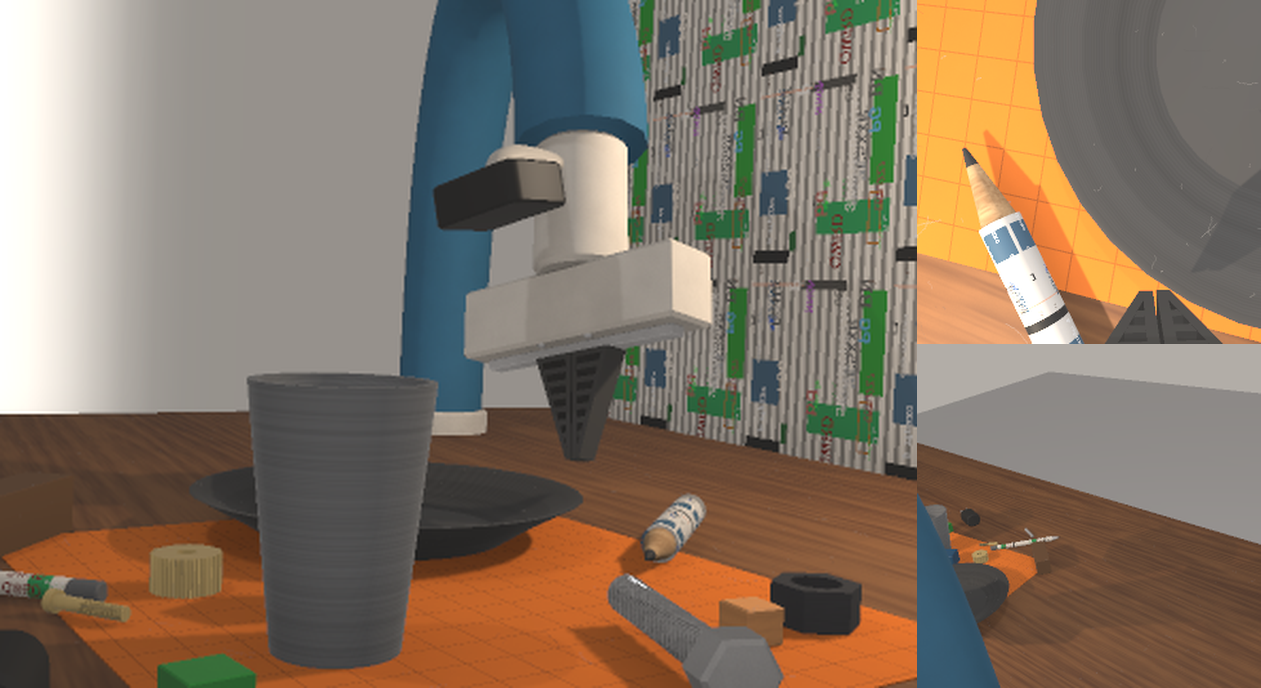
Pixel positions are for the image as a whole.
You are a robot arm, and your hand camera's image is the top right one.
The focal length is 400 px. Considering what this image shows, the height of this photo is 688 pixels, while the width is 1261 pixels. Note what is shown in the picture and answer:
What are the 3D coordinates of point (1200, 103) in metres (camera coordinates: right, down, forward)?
(0.045, -0.027, 0.157)

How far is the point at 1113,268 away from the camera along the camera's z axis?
0.174m

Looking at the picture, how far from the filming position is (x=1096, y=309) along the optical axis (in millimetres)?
178

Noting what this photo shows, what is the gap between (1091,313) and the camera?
17.9 centimetres

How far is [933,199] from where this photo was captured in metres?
0.200

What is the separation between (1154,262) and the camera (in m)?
0.145

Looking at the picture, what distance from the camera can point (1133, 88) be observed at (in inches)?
6.34

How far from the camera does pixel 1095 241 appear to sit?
17.6cm

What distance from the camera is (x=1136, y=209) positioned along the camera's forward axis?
0.498 ft

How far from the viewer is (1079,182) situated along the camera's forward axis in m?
0.152
